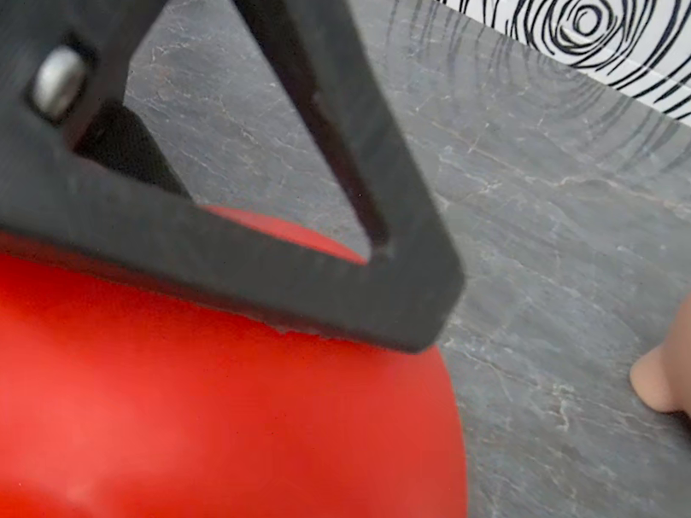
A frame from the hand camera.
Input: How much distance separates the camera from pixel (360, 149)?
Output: Roughly 8.6 cm
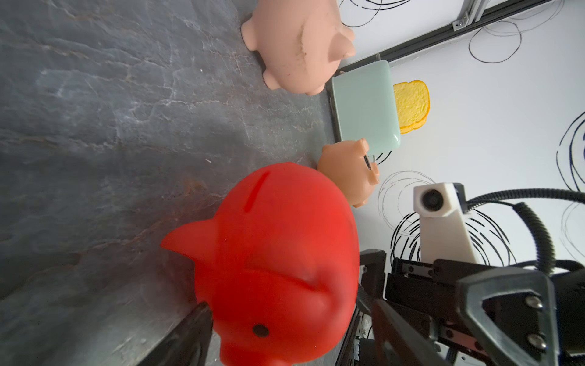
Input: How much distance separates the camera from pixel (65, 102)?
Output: Roughly 9.3 cm
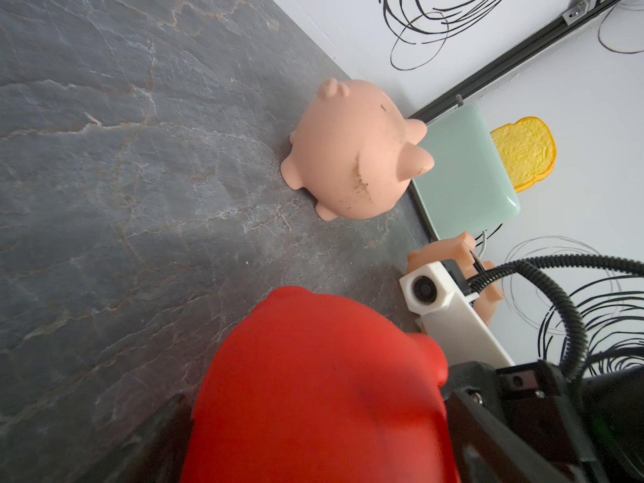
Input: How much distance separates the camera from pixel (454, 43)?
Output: Roughly 58.3 cm
